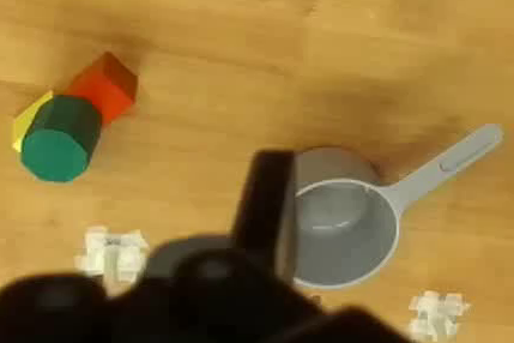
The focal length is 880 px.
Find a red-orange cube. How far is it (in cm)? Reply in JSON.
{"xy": [107, 83], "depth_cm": 53.0}
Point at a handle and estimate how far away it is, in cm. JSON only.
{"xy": [481, 143], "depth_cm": 57.0}
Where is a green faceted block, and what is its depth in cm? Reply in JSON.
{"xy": [59, 143], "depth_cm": 50.0}
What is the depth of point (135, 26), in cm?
55.3
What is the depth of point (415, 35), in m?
0.59
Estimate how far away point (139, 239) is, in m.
0.62
